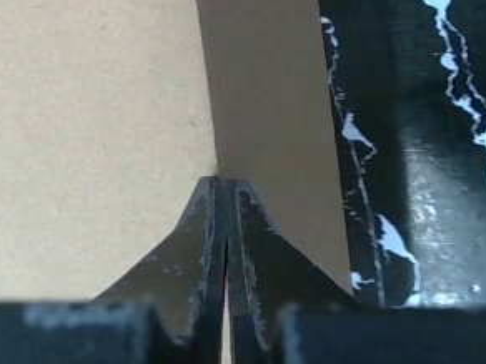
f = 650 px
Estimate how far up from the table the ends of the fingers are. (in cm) 5.1 cm.
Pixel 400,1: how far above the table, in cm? 0.0 cm.
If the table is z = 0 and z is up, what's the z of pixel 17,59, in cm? 5.4 cm.
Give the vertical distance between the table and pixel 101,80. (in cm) 5.3 cm.
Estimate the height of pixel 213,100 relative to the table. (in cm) 5.3 cm.
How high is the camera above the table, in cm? 17.0 cm.
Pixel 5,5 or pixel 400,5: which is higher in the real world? Pixel 5,5.
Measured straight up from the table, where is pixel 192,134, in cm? 5.4 cm.
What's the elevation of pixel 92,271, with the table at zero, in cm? 5.5 cm.
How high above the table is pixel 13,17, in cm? 5.3 cm.
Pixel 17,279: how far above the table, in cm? 5.5 cm.
